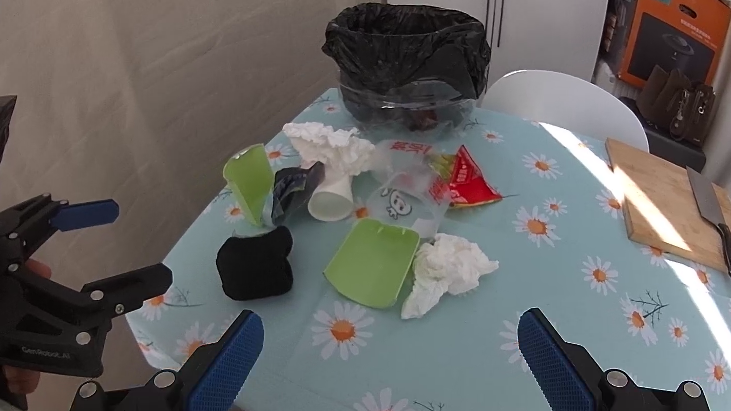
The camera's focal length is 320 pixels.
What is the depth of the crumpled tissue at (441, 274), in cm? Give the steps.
True span ≈ 5.9 cm
Edge pixels: (424, 242), (452, 294)
Apparent span = √((452 − 424)² + (294 − 242)²) = 59 px
Distance = focal length × true span / apparent span = 320 × 5.9 / 59 = 32.0 cm
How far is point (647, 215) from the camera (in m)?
0.350
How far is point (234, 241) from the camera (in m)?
0.305
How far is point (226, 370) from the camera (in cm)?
7.9
